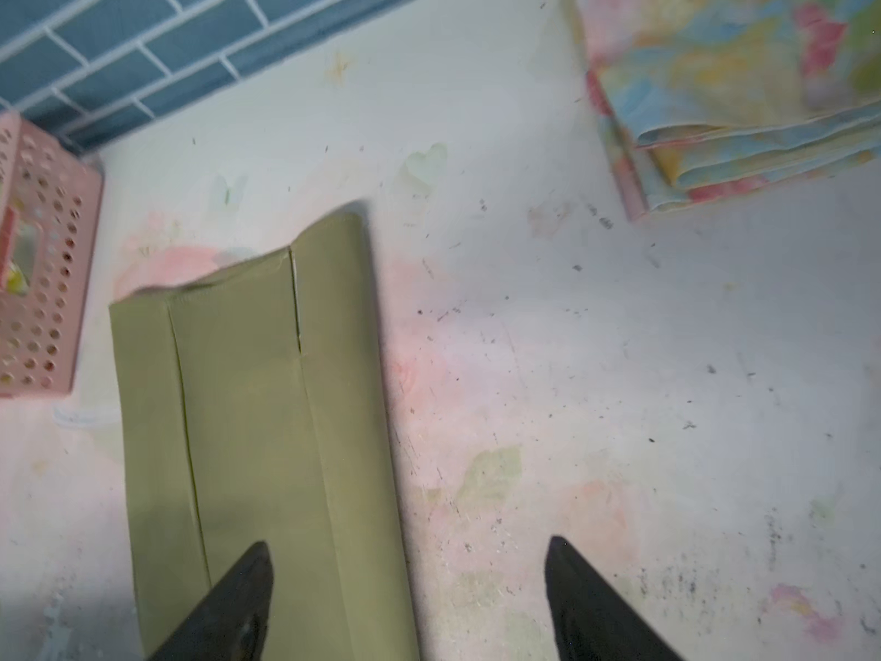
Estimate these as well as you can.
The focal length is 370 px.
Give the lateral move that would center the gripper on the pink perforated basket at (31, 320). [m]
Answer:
Left: 0.344 m.
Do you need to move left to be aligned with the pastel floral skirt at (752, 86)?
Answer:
No.
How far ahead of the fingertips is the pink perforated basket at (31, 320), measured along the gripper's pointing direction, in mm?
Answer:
263 mm.
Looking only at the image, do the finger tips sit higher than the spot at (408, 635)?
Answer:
Yes.
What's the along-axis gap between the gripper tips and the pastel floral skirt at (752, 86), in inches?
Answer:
7.3 in.
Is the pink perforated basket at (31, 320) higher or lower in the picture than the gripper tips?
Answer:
Higher.
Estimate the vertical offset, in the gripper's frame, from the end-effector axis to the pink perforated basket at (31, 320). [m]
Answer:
Down: 0.049 m.
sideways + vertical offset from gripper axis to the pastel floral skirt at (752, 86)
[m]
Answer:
Right: 0.200 m / up: 0.116 m.
